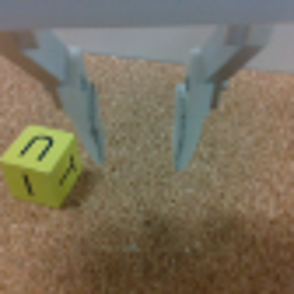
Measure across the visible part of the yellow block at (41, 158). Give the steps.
Physical size: about 4.6 cm
Endpoints: (31, 200), (49, 129)
Size in pixels = sqrt((49 - 31)^2 + (200 - 129)^2) = 73 px
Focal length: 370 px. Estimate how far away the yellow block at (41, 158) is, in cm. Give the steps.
Distance from the camera = focal length * physical size / size in pixels = 370 * 4.6 / 73 = 23.3 cm
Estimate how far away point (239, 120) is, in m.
0.299
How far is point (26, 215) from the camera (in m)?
0.232
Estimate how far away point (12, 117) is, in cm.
30.0
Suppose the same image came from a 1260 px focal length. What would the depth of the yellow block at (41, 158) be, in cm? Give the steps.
Distance from the camera = focal length * physical size / size in pixels = 1260 * 4.6 / 73 = 79.4 cm
